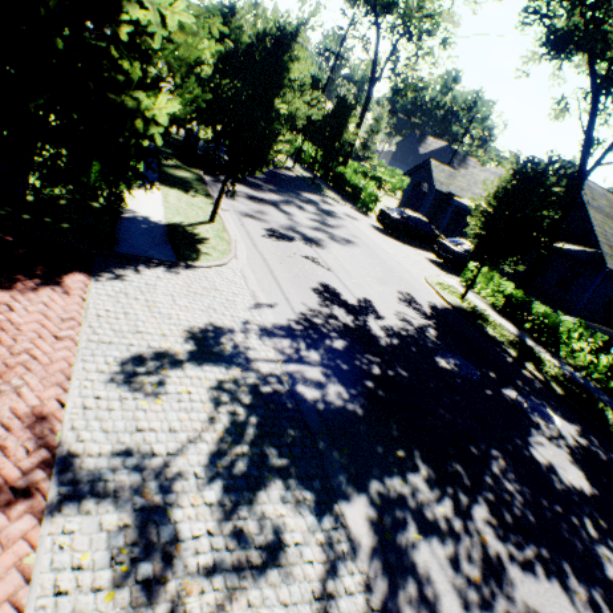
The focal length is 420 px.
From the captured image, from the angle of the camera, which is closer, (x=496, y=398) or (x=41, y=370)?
(x=41, y=370)

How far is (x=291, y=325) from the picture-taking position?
9409 millimetres

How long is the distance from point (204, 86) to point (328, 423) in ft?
30.2

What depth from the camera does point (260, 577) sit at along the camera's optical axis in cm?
432

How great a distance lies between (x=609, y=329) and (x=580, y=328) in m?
13.8

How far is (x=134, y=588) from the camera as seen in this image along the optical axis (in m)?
3.85

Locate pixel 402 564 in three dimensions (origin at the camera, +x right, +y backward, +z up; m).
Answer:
(1.14, -5.18, -3.01)

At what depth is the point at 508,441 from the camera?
8.90m

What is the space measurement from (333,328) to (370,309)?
2.56 m

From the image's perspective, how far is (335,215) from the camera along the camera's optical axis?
23.6 metres

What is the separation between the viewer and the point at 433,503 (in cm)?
632

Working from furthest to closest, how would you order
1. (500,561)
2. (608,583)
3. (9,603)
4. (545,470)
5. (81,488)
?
(545,470) → (608,583) → (500,561) → (81,488) → (9,603)

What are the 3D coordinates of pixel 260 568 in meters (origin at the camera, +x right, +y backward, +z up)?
(-0.45, -4.40, -2.59)

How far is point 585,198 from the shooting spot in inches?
1020

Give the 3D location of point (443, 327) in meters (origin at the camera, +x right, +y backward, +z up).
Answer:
(4.48, -13.84, -0.63)

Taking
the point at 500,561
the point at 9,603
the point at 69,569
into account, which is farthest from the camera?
the point at 500,561

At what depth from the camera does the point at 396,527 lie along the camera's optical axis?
5.64 metres

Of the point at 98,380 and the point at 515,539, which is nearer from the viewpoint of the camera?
the point at 98,380

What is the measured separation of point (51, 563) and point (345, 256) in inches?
551

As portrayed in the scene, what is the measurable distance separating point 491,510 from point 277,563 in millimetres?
3875

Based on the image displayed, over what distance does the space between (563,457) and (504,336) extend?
6.59 metres

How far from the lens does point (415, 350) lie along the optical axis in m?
11.1
